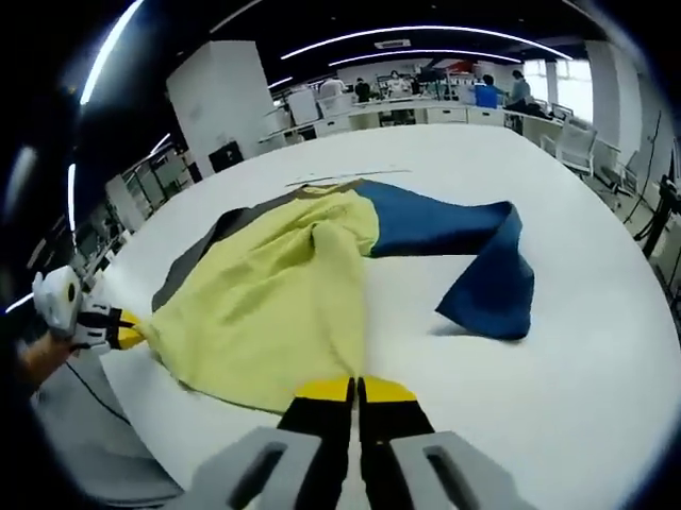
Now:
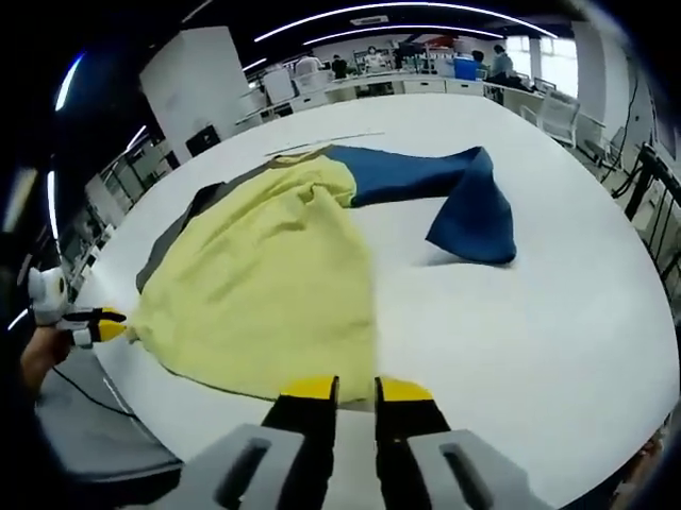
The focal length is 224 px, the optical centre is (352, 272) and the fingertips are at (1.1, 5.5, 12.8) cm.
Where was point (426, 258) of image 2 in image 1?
[436, 328]
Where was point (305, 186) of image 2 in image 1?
[329, 223]
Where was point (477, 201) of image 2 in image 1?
[497, 271]
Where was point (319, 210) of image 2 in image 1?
[338, 253]
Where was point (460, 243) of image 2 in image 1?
[472, 316]
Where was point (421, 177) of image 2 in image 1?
[446, 231]
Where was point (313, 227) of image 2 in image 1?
[329, 269]
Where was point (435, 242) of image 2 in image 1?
[446, 315]
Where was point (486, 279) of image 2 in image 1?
[496, 354]
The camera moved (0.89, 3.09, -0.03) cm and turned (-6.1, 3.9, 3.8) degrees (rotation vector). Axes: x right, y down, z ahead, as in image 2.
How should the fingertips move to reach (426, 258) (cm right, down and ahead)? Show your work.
Same point in image 1: (436, 328)
Lens distortion: too large to triangulate
Depth ≈ 17.6 cm
Right of the camera ≈ 6.0 cm
Down from the camera ≈ -1.1 cm
From the fingertips = (right, down, depth) - fingertips = (6.0, -1.1, 17.6) - (1.1, 5.5, 12.8) = (4.9, -6.6, 4.8) cm
Would the fingertips close on that exact spot? no
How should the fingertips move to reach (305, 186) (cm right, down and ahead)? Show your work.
Same point in image 1: (329, 223)
Lens distortion: too large to triangulate
Depth ≈ 27.3 cm
Right of the camera ≈ -6.1 cm
Down from the camera ≈ -11.2 cm
From the fingertips = (right, down, depth) - fingertips = (-6.1, -11.2, 27.3) - (1.1, 5.5, 12.8) = (-7.2, -16.7, 14.5) cm
Would the fingertips close on that exact spot? no
